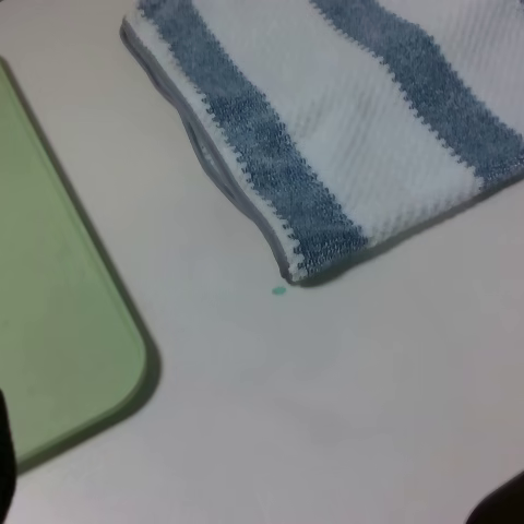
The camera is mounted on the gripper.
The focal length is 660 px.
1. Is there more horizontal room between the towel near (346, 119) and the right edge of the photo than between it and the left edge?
no
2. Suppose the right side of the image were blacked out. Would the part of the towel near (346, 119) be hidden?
yes
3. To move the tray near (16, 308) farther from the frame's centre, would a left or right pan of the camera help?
right
